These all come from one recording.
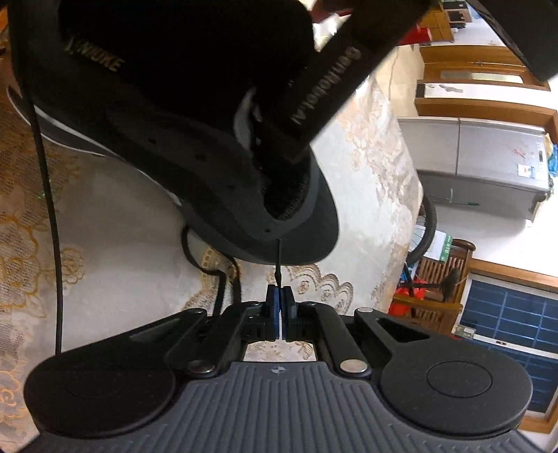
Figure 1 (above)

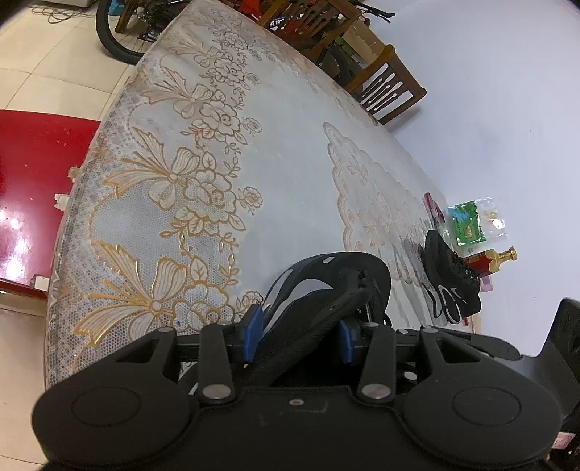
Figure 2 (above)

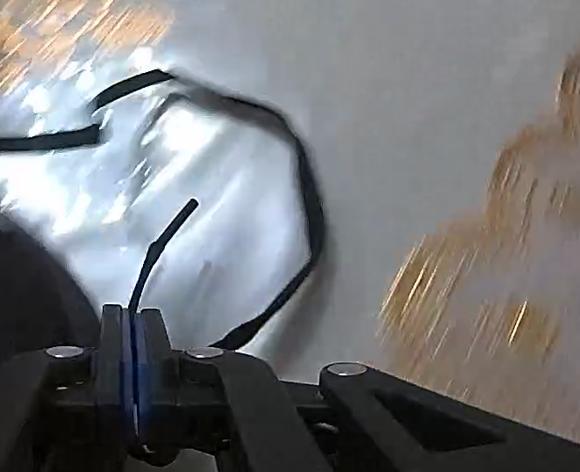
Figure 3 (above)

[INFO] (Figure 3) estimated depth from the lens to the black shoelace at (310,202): 216 mm.
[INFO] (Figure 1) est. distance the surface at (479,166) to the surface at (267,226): 2052 mm.
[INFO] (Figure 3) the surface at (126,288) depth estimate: 203 mm.
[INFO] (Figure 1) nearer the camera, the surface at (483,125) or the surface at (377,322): The surface at (377,322).
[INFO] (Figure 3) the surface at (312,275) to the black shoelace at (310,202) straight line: 26 mm.
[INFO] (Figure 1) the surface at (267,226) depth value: 152 mm.
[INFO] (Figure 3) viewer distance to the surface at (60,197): 223 mm.
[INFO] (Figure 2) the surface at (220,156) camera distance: 269 mm.
